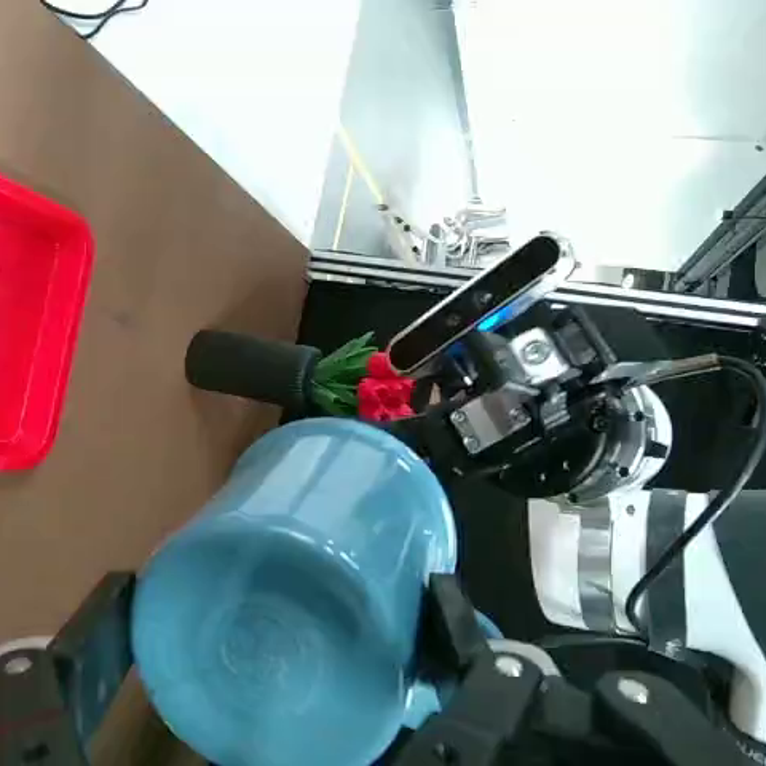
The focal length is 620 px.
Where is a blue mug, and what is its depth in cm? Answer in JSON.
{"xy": [268, 629], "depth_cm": 12.9}
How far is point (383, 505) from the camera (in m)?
0.150
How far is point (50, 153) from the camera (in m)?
0.618
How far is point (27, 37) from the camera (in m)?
0.569
